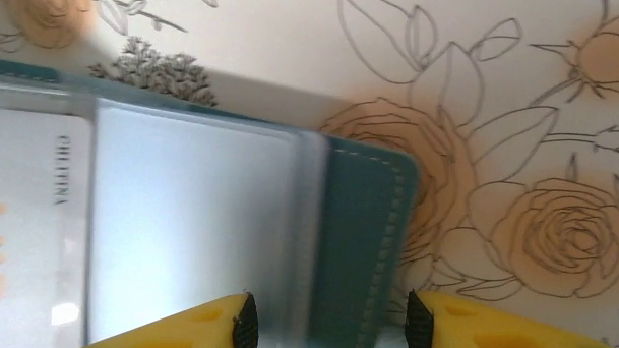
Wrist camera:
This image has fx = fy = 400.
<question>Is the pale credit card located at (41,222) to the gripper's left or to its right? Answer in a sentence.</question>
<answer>Horizontally, the pale credit card located at (41,222) is offset from the gripper to the left.</answer>
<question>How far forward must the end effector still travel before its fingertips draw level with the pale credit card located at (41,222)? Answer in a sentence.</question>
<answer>The forward distance from the fingertips along the gripper's axis to the pale credit card located at (41,222) is 2.0 centimeters.</answer>
